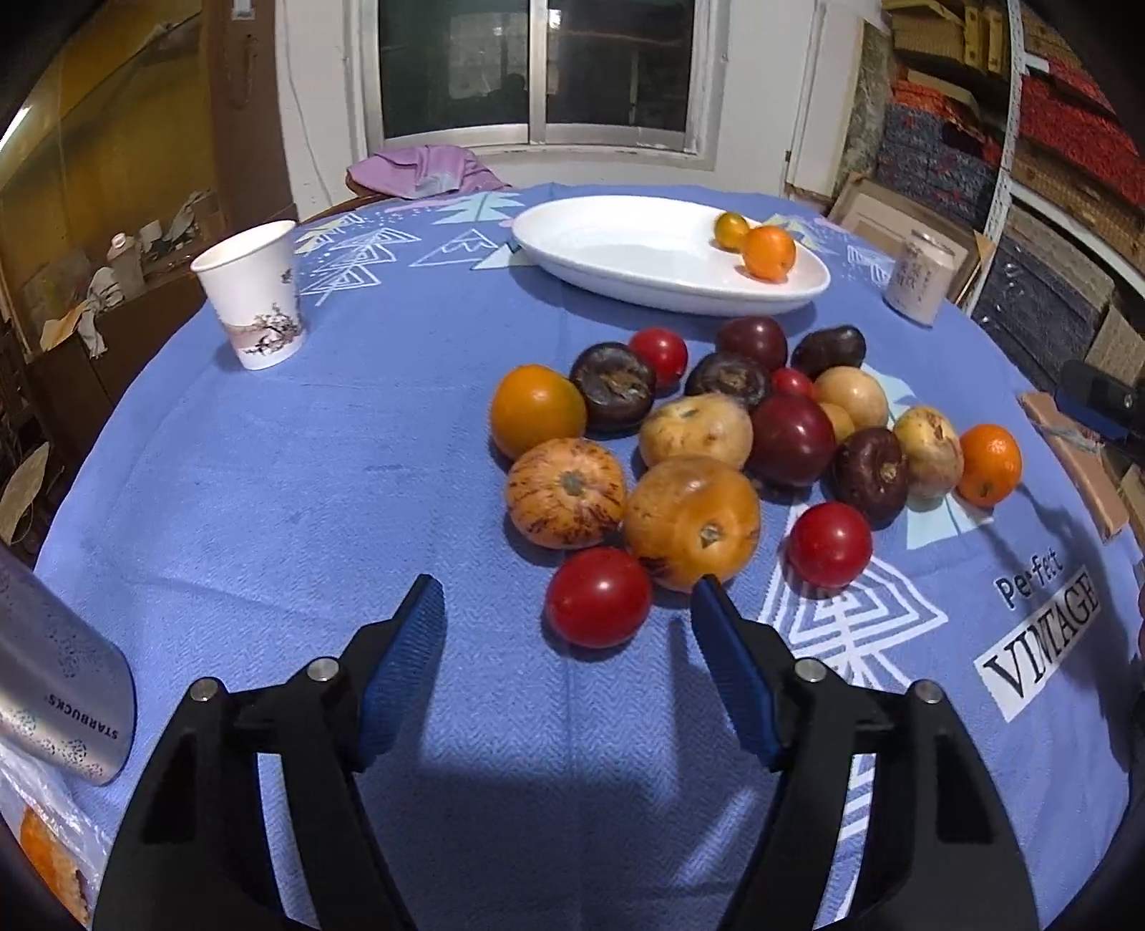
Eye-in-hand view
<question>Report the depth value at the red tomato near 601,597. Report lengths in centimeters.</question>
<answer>11.5</answer>
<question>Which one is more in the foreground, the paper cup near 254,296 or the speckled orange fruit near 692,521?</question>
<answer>speckled orange fruit</answer>
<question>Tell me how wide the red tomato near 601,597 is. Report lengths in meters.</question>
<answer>0.030</answer>
